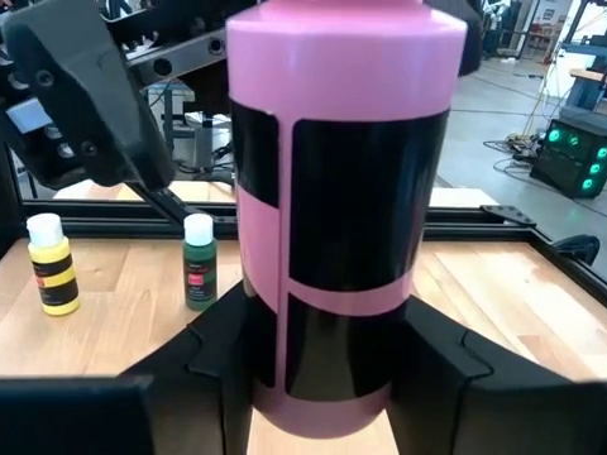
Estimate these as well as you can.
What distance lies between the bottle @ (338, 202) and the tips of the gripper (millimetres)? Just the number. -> 51
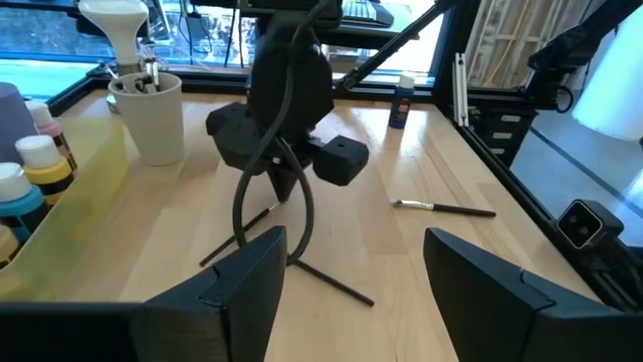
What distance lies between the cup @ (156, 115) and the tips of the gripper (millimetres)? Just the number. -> 382
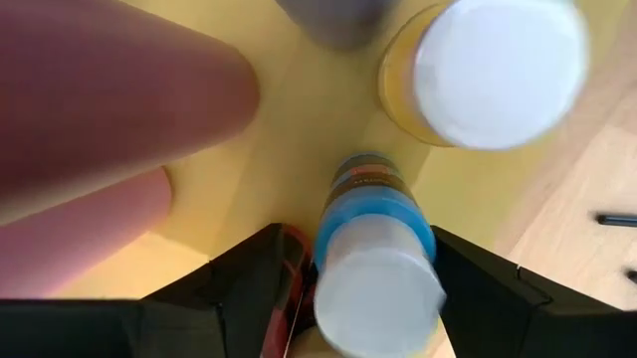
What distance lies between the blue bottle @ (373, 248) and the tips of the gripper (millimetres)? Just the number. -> 47
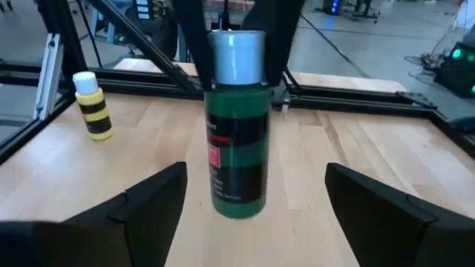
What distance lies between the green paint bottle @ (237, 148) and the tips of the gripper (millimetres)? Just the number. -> 16
